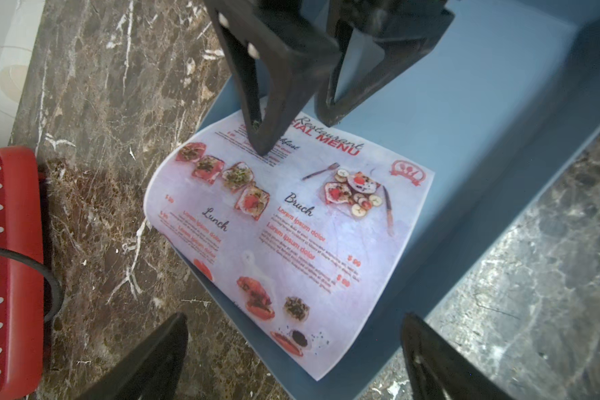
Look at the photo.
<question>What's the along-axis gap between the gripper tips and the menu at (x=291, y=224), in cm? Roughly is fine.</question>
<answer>4 centimeters</answer>
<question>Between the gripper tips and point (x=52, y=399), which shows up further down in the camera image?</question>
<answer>Point (x=52, y=399)</answer>
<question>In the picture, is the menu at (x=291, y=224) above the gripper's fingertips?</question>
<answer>Yes</answer>
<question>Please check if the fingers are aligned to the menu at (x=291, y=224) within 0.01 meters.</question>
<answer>No</answer>
